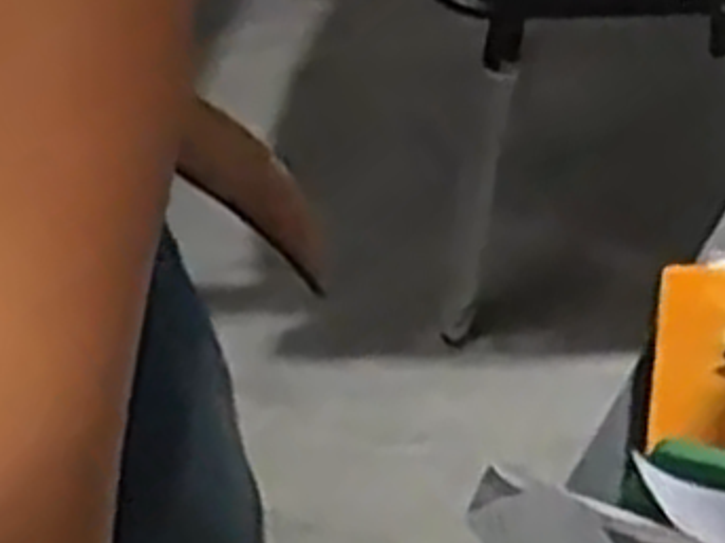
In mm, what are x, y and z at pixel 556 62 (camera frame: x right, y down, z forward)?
(196, -211, 1574)

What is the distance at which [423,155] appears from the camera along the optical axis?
1556 mm

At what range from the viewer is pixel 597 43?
1.500 metres

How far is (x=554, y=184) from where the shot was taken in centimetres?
166.8

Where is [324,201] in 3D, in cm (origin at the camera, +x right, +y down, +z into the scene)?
(-3.7, -7.1, 161.0)

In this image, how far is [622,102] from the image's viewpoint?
4.955ft

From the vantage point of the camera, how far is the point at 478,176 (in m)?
1.535

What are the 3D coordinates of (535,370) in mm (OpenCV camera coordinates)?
(170, 97, 1534)

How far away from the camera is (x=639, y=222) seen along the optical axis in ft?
5.142

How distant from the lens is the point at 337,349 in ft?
5.265

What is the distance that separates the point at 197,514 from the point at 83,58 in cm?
39.8

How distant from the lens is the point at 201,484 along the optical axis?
66.9 cm

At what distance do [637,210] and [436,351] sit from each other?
24.7cm

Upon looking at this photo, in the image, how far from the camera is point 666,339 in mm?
773

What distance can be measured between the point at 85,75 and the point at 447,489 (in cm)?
119.1

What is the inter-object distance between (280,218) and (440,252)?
1.001m
